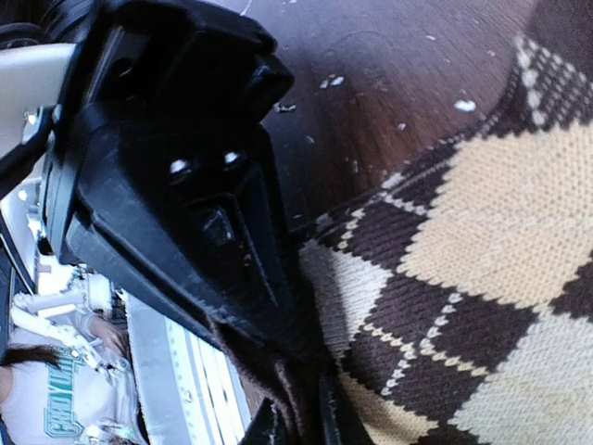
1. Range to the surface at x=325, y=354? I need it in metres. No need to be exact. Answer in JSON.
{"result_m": 0.09}
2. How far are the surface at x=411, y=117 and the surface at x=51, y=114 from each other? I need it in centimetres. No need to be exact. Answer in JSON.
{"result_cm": 10}
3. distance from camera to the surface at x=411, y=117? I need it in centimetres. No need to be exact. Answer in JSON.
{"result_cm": 8}
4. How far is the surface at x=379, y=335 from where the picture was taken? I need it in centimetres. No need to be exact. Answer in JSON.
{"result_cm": 8}
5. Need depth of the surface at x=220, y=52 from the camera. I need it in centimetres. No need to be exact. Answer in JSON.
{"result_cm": 8}
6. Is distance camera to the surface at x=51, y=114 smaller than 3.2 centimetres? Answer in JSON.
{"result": false}
